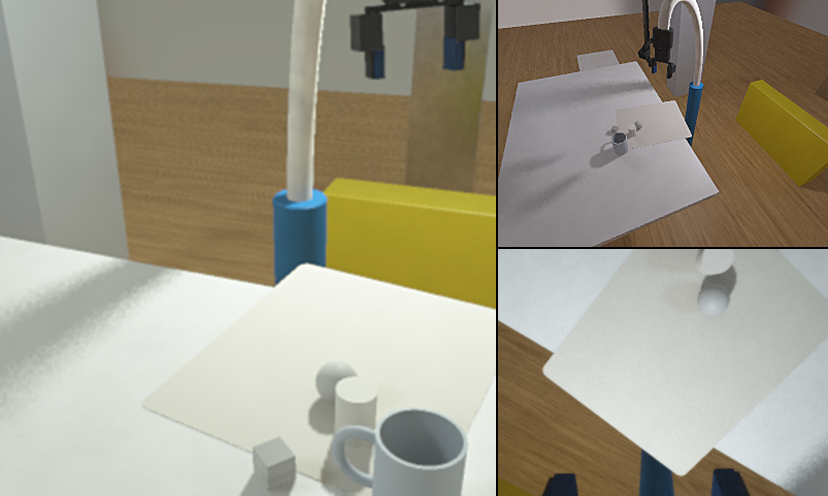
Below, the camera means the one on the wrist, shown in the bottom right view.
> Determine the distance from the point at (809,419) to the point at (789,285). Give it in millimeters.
That's roughly 215 millimeters.
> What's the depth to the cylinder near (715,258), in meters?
The cylinder near (715,258) sits about 0.343 meters away.
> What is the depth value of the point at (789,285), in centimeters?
Approximately 40.6 centimeters.
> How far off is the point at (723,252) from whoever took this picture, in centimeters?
Estimated at 34.1 centimeters.
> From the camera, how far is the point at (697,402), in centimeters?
45.3 centimeters from the camera.
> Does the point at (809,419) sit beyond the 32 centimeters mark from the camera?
Yes
